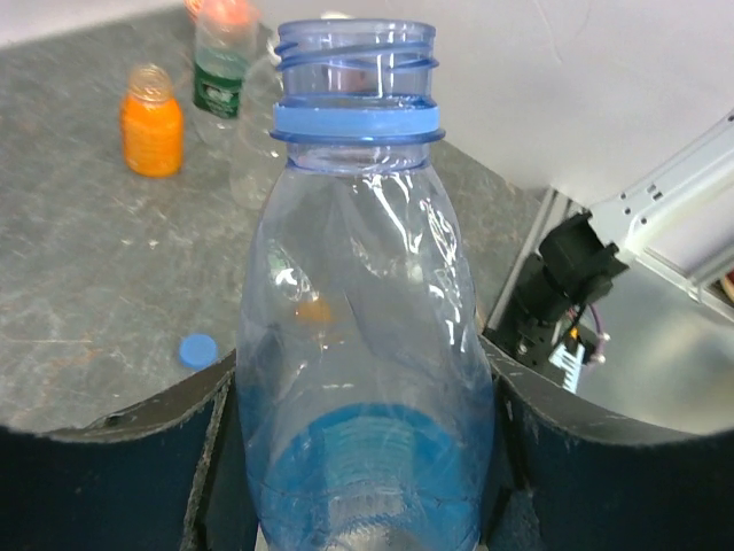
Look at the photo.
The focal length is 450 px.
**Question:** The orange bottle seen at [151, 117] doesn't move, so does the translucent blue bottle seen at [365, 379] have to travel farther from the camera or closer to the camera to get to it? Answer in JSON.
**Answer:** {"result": "farther"}

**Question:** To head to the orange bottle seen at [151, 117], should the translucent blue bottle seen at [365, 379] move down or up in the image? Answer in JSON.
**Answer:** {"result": "up"}

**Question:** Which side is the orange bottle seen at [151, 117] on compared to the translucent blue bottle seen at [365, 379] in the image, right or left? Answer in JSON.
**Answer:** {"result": "left"}

